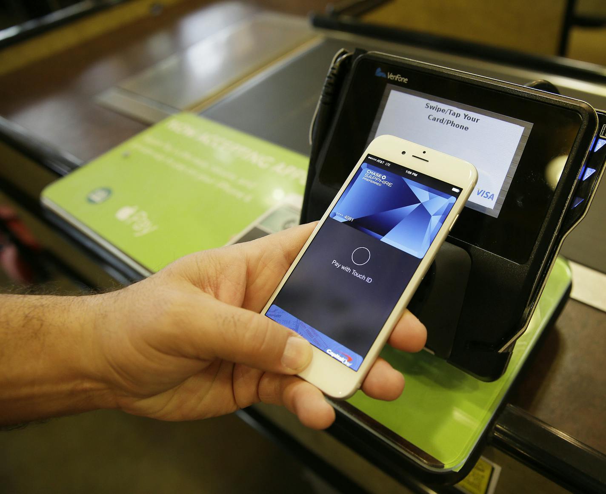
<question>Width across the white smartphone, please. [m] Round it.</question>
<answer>It measures about 0.06 meters.</answer>
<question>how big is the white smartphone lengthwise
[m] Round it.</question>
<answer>Roughly 0.14 meters at its longest.</answer>
